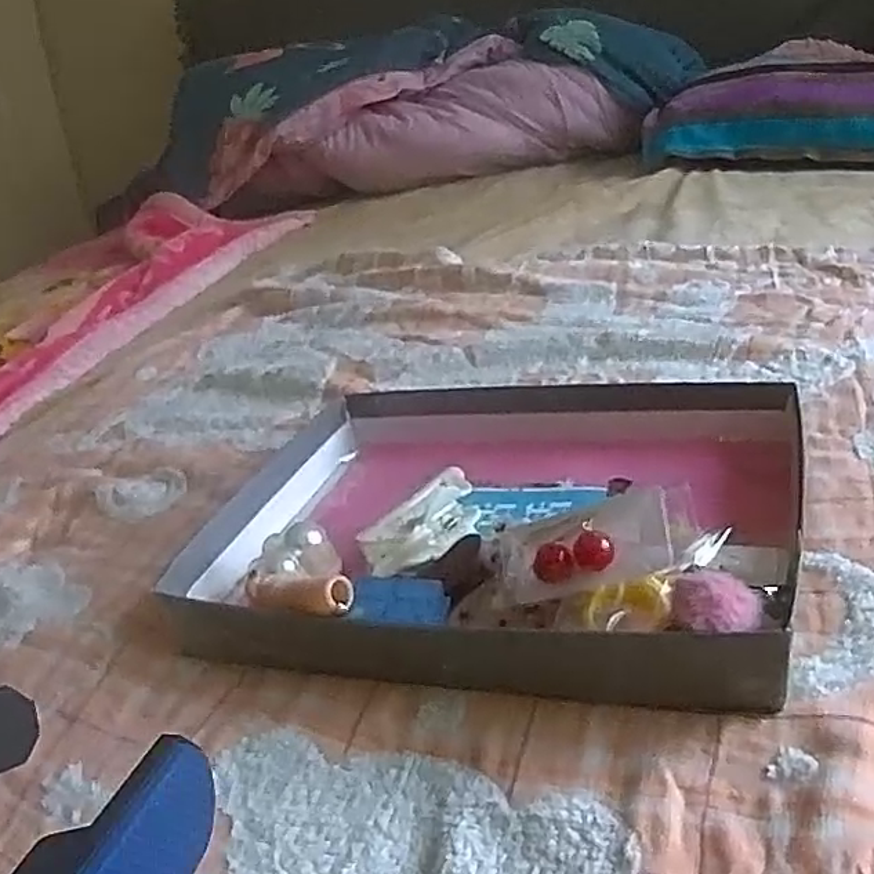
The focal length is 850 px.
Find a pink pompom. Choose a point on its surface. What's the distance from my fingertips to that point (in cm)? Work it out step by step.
Where the fingertips would meet: pixel (563, 747), depth ≈ 12.9 cm
Pink pompom: pixel (711, 601), depth ≈ 31.3 cm
Ahead = object depth - fingertip depth = 31.3 - 12.9 = 18.4 cm
Right of the fingertips ≈ 5.7 cm
Down from the fingertips ≈ -0.4 cm
Straight-line distance = √(ahead² + right² + down²) = √(18.4² + 5.7² + (-0.4)²) = 19.3 cm
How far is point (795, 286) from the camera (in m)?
0.74
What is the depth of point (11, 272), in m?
2.39
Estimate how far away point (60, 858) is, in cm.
8.0
